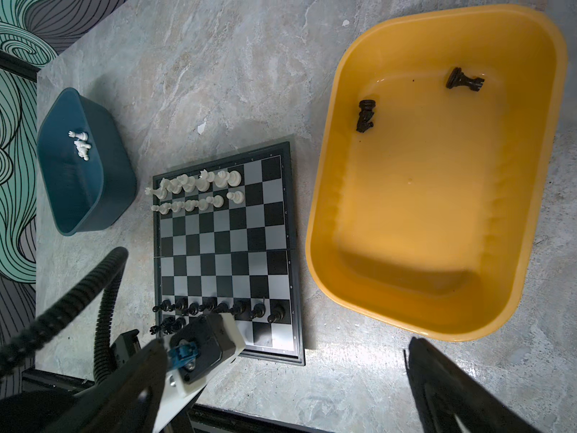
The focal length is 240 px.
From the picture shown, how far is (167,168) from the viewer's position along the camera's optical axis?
0.42m

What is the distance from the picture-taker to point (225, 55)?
0.38 m

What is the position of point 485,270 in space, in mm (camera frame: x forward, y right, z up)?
(221, 177, -45)

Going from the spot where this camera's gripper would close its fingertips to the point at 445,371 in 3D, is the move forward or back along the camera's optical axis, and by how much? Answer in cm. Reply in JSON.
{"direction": "back", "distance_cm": 2.1}

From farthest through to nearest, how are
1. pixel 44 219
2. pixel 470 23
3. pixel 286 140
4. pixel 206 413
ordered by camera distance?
pixel 44 219 > pixel 206 413 > pixel 286 140 > pixel 470 23

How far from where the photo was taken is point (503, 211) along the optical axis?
211mm

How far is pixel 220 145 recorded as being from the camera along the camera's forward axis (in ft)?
1.22

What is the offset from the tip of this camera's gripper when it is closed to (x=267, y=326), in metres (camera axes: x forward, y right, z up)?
(0.207, -0.024, -0.078)

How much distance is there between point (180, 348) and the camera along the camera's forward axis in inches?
6.41

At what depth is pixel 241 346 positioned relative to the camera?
17.9 cm

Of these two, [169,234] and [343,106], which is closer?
[343,106]

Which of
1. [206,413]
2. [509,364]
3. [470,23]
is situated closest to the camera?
[470,23]

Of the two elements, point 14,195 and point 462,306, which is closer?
point 462,306

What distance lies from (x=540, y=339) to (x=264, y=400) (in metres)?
0.30

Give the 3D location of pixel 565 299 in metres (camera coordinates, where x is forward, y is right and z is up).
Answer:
(0.210, 0.236, -0.067)

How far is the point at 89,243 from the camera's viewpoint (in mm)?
506

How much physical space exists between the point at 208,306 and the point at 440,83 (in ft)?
1.20

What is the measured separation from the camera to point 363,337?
27.5 centimetres

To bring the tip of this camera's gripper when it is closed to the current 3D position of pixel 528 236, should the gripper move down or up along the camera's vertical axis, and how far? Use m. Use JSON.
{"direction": "up", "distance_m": 0.036}

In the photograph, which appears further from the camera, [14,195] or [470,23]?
[14,195]

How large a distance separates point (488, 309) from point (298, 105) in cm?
28.2

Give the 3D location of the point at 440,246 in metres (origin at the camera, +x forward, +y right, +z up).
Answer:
(0.246, 0.152, -0.028)

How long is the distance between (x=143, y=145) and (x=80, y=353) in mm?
419

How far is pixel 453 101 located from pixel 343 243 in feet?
0.58

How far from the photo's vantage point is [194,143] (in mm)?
396

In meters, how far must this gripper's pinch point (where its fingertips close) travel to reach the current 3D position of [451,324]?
0.17

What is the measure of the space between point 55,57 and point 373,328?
930 mm
